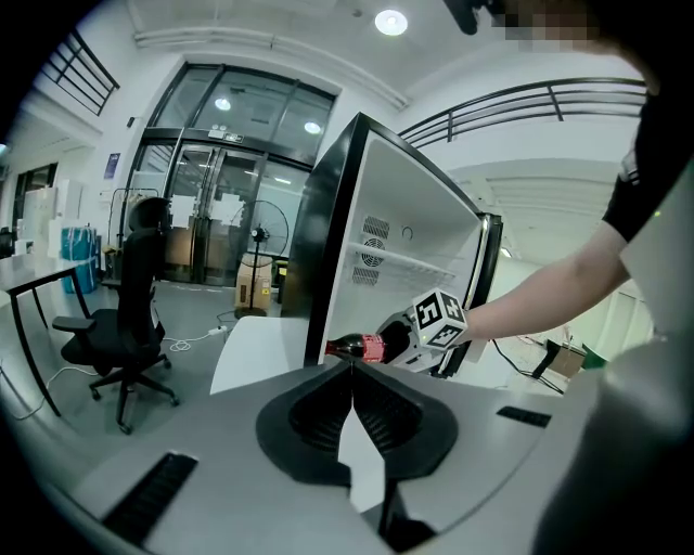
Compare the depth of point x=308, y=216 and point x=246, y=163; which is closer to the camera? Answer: Point x=308, y=216 is closest.
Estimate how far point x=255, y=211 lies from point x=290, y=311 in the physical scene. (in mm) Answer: Straight line: 3043 millimeters.
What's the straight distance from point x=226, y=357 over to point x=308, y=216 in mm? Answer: approx 399 millimeters
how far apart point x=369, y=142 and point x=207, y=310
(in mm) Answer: Somewhere around 2544 millimeters.
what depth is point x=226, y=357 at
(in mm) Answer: I'd say 334 millimeters.
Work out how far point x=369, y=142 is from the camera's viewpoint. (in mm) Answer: Roughly 190 millimeters from the viewpoint.
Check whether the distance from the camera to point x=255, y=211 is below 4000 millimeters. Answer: Yes.
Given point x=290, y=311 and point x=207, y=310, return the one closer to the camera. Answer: It looks like point x=290, y=311 is nearer.
